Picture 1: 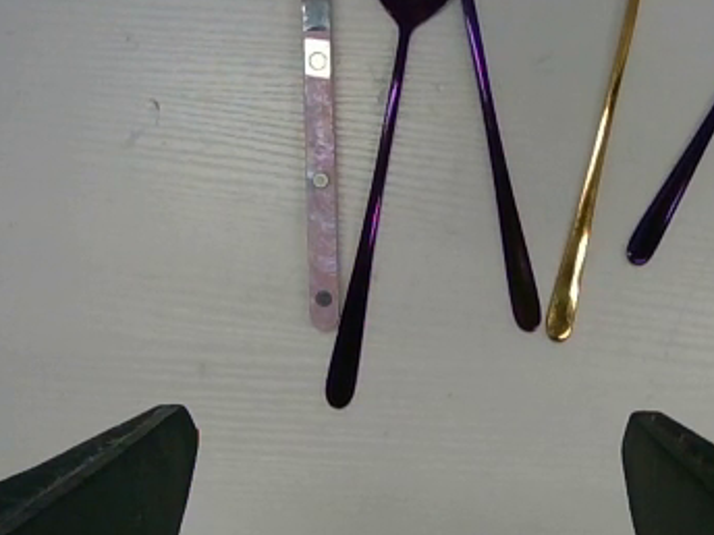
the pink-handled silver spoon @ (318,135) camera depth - 33 cm
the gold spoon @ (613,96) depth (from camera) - 33 cm
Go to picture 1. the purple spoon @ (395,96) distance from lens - 33 cm
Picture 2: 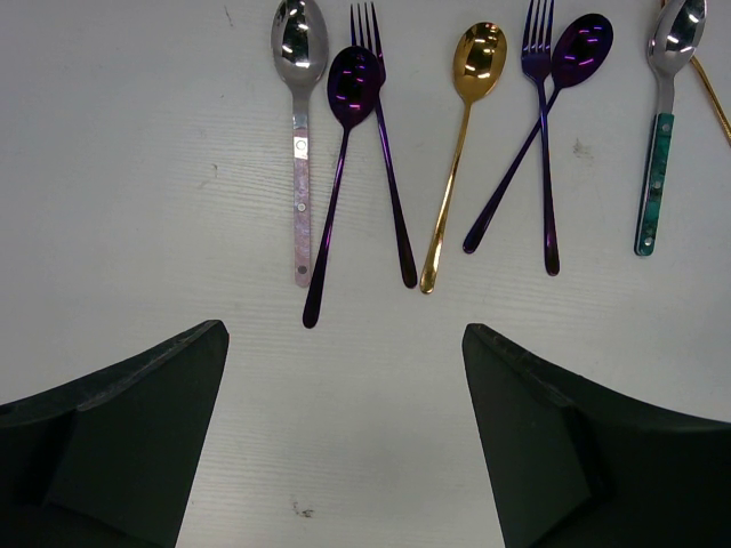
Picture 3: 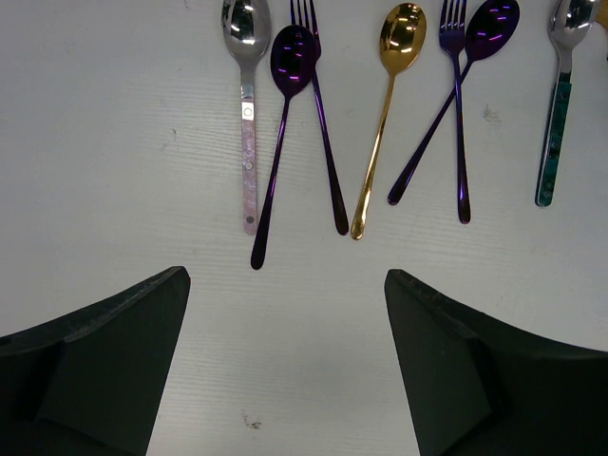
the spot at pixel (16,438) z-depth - 6 cm
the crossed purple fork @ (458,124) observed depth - 34 cm
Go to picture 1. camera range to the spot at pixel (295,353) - 32 cm
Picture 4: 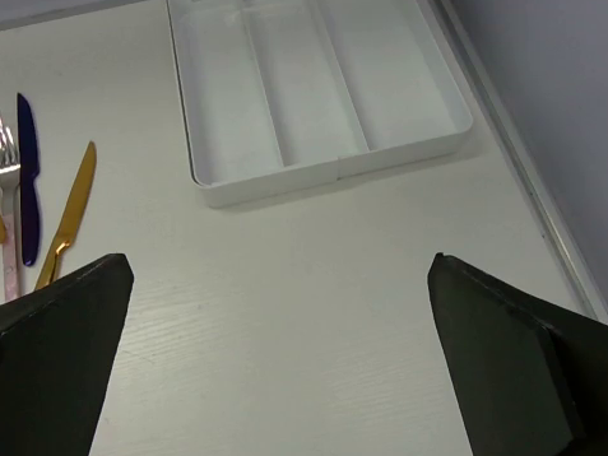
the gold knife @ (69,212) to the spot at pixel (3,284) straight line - 9 cm
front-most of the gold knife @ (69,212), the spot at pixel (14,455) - the spot at pixel (14,455)
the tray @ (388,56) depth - 54 cm
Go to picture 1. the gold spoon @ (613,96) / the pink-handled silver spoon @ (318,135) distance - 12 cm
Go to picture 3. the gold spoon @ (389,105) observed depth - 33 cm
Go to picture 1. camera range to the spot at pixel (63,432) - 33 cm
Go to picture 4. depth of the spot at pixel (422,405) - 40 cm
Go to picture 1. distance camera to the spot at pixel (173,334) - 33 cm
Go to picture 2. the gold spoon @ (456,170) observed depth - 35 cm
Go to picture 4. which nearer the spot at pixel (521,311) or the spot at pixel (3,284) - the spot at pixel (521,311)
